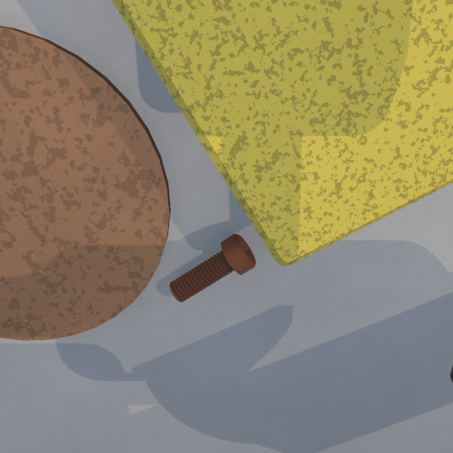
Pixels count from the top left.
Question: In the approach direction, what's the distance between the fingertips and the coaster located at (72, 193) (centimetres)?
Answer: Only counting the approach direction, the coaster located at (72, 193) is forward of the fingertip plane by 4.8 centimetres.

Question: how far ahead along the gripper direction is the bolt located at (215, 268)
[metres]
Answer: Depth-wise, along the approach, the bolt located at (215, 268) lies in front of the fingers by 0.041 metres.

